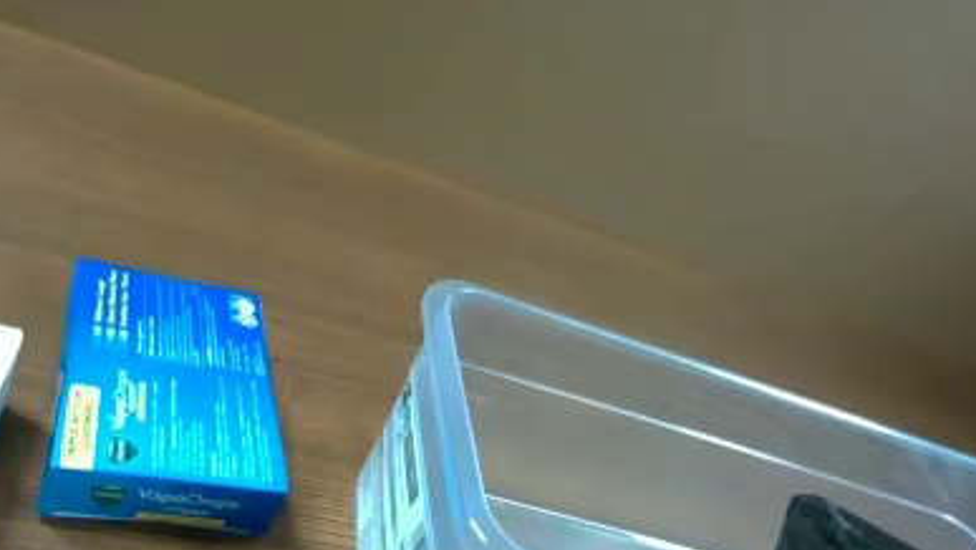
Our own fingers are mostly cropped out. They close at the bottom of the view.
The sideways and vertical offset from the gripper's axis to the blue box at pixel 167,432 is 7.6 cm left and 11.1 cm down.
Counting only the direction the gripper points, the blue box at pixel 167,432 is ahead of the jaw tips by 15.6 cm.
